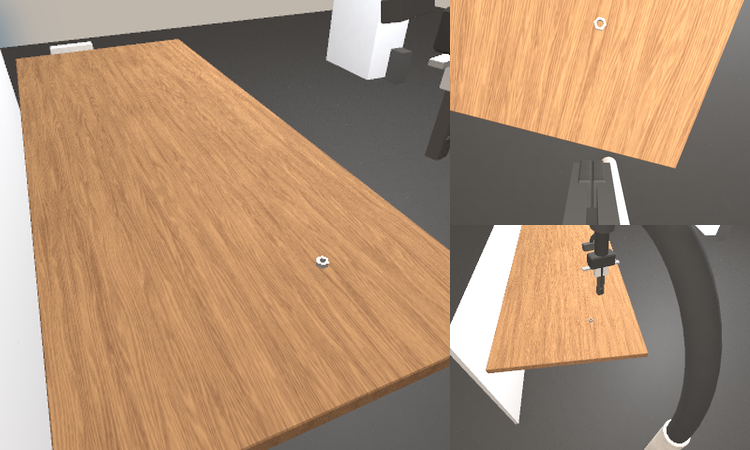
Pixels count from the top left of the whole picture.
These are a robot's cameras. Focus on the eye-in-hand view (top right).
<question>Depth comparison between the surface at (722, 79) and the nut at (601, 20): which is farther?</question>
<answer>The surface at (722, 79)</answer>
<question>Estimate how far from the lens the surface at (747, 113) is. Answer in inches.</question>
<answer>43.6in</answer>
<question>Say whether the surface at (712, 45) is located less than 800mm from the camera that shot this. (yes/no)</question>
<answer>Yes</answer>
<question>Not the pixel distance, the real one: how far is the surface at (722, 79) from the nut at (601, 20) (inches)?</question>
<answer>36.3in</answer>
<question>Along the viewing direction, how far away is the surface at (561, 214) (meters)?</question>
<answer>1.224m</answer>
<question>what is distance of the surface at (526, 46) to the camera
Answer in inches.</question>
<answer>15.1in</answer>
